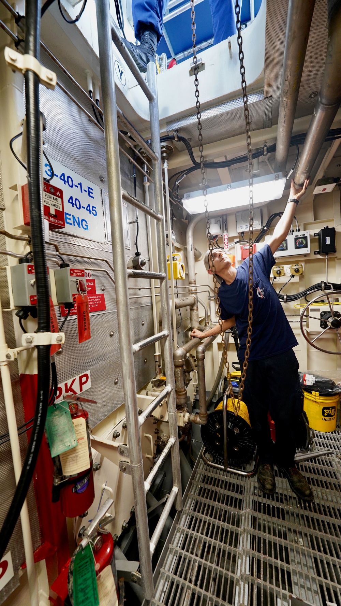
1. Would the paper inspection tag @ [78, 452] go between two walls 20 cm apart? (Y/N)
Y
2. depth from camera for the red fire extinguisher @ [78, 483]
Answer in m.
About 0.951 m
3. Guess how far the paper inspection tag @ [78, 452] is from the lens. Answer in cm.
About 93.1 cm
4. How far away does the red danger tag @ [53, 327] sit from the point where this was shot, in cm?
About 93.0 cm
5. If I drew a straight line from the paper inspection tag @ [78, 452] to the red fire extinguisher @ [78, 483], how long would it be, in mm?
About 131 mm
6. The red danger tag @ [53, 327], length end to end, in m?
About 0.214 m
